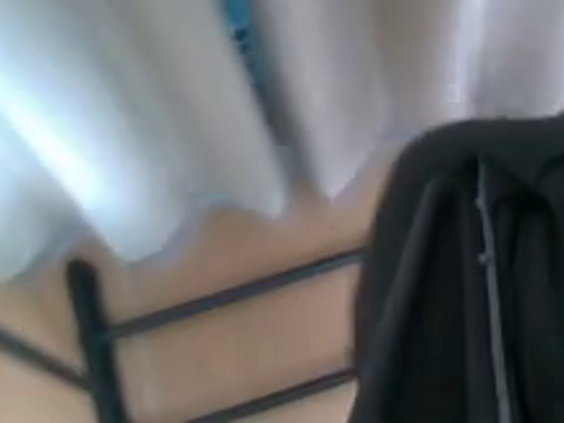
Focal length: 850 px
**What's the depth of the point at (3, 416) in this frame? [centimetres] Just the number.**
128.0

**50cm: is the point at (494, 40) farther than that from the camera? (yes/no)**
Yes.

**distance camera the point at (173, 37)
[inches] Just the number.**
35.4

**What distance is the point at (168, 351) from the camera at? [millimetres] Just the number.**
1273

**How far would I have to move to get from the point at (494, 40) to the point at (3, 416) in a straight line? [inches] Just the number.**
33.8

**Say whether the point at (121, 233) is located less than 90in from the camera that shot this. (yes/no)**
Yes.

